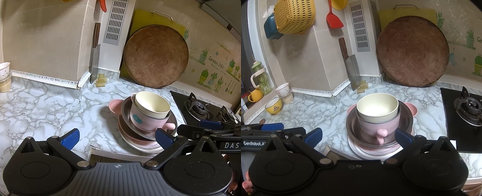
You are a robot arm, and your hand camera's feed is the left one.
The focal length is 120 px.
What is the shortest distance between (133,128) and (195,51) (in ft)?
2.478

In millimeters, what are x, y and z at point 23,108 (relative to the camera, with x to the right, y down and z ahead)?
(-373, 36, 334)

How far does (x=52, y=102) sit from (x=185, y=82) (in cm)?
87.7

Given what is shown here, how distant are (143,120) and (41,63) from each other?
0.442 m

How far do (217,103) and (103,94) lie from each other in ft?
3.596

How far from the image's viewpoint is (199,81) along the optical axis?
79.0 cm

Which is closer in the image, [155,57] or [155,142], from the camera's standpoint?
[155,142]

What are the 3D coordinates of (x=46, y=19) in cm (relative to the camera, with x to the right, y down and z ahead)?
(-26.6, -28.5, 28.9)

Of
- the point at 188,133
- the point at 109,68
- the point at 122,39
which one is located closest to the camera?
the point at 188,133

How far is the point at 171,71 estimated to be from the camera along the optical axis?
63.9 cm

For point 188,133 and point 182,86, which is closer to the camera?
point 188,133

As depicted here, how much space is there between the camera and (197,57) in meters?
0.690

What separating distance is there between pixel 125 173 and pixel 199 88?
3.371 feet

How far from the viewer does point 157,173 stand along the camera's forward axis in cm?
5.0

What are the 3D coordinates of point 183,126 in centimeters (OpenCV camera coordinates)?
(9.1, 4.1, 14.9)

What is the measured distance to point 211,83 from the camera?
0.785 m

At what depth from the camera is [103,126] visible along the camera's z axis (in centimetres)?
38.1

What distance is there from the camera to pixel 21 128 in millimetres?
267

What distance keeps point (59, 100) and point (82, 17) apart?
32.3 cm

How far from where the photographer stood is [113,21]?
50.3 centimetres

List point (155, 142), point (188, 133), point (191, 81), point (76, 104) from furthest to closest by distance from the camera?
point (191, 81), point (76, 104), point (155, 142), point (188, 133)

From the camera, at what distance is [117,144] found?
0.331 metres
